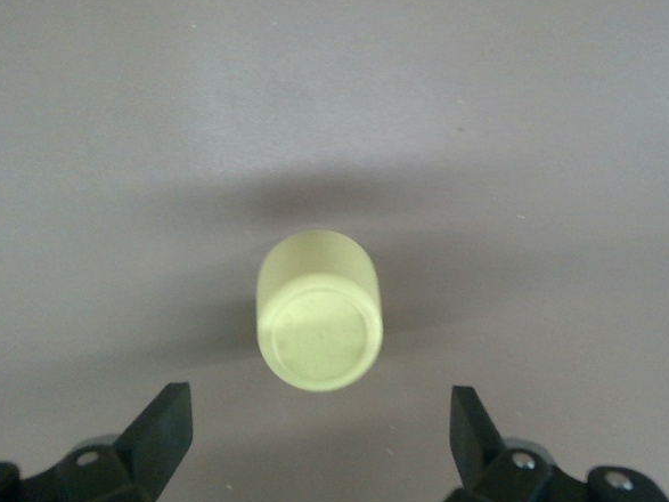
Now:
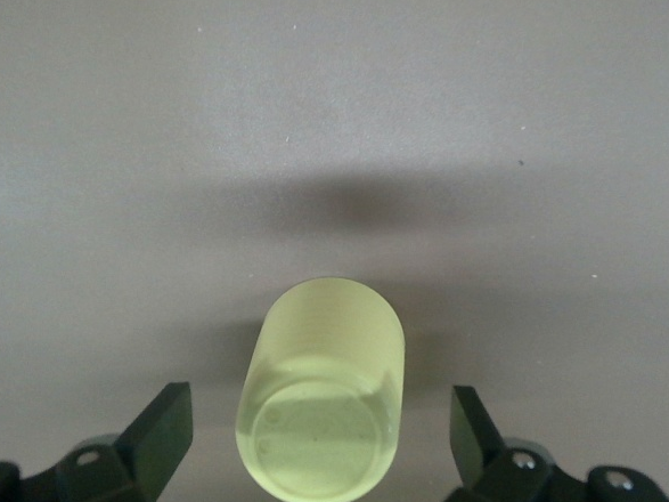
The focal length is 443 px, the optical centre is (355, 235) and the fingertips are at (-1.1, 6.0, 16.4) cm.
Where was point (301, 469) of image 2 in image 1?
[312, 358]
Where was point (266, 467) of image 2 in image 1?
[285, 360]
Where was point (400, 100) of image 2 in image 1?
[363, 82]
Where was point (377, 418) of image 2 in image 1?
[366, 313]
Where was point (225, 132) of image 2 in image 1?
[219, 113]
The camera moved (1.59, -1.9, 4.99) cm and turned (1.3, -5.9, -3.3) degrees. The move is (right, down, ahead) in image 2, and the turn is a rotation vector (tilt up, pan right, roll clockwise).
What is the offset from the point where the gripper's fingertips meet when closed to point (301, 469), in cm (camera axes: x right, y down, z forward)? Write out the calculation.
Match in image 1: (312, 358)
Lens distortion: small
Corrected for the turn = (312, 358) rotated by (-1.3, 5.9, 3.3) degrees = (350, 367)
Shift in y = 367 − 469 = -102 px
Pixels from centre = 367 − 235 = 132 px
Depth = (focal length × move down − pixels from centre × move ahead) / shift = (443 × (-1.9) − 132 × 4.99) / (-102) = (-841.7 − 658.68) / (-102) = -1500.38 / (-102) = 14.7 cm
Right of the camera = (x − centre x) × depth / focal length = (301 − 355) × 14.7 / 443 = -1.8 cm
Down from the camera = (y − centre y) × depth / focal length = (469 − 235) × 14.7 / 443 = 7.8 cm
From the fingertips = (right, down, depth) − fingertips = (-1.8, 7.8, 14.7) − (-1.1, 6.0, 16.4) = (-0.7, 1.8, -1.7) cm
Between the fingers? maybe
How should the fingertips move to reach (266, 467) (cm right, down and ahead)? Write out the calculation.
Match in image 1: (285, 360)
Lens distortion: small
Corrected for the turn = (285, 360) rotated by (-1.3, 5.9, 3.3) degrees = (324, 366)
Shift in y = 366 − 467 = -101 px
Pixels from centre = 366 − 235 = 131 px
Depth = (focal length × move down − pixels from centre × move ahead) / shift = (443 × (-1.9) − 131 × 4.99) / (-101) = (-841.7 − 653.69) / (-101) = -1495.39 / (-101) = 14.8 cm
Right of the camera = (x − centre x) × depth / focal length = (266 − 355) × 14.8 / 443 = -3.0 cm
Down from the camera = (y − centre y) × depth / focal length = (467 − 235) × 14.8 / 443 = 7.8 cm
From the fingertips = (right, down, depth) − fingertips = (-3.0, 7.8, 14.8) − (-1.1, 6.0, 16.4) = (-1.9, 1.8, -1.6) cm
Between the fingers? maybe
